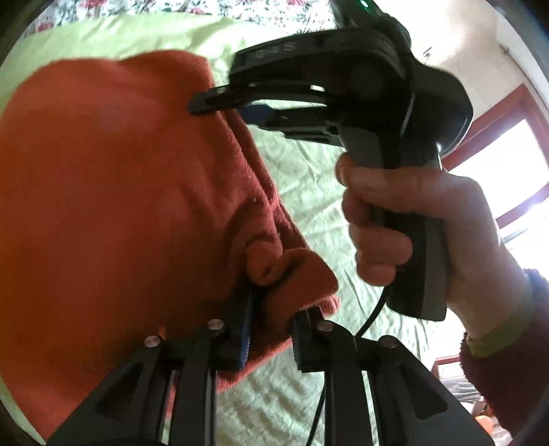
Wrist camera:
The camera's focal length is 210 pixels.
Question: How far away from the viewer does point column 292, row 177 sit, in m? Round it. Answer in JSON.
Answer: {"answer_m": 0.21}

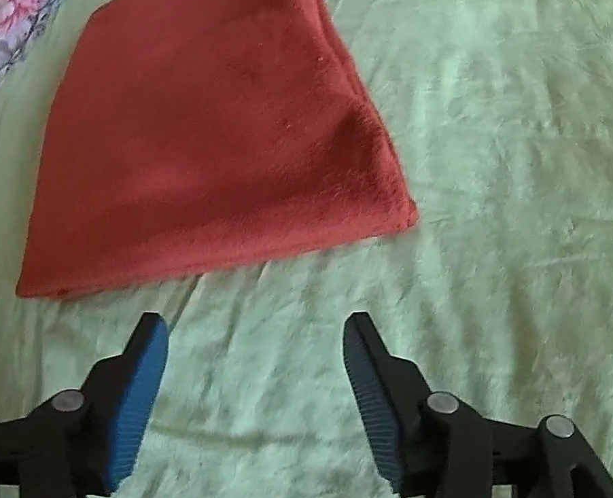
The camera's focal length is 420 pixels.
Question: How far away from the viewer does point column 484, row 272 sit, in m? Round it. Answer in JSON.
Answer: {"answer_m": 0.18}

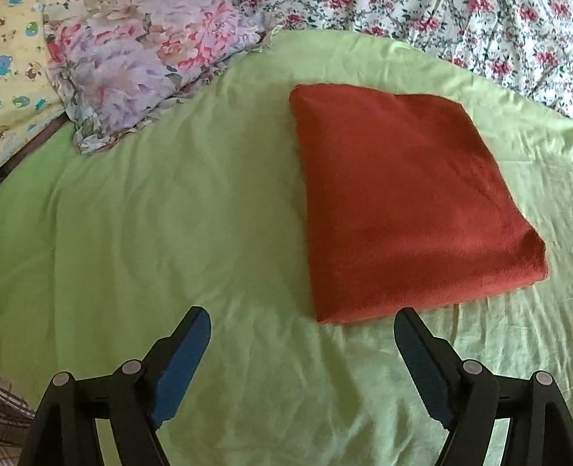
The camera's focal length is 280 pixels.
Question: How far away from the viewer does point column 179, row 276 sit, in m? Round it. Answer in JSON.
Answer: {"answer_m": 0.23}

